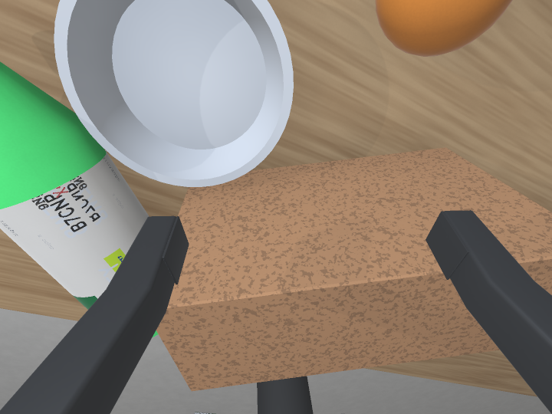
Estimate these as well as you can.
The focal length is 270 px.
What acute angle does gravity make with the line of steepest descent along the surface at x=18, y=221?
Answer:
approx. 89 deg
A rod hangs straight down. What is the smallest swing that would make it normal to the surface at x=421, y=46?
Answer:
approx. 64 deg
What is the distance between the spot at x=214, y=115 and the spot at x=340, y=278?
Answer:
approx. 12 centimeters
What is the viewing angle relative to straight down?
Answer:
approx. 34 deg
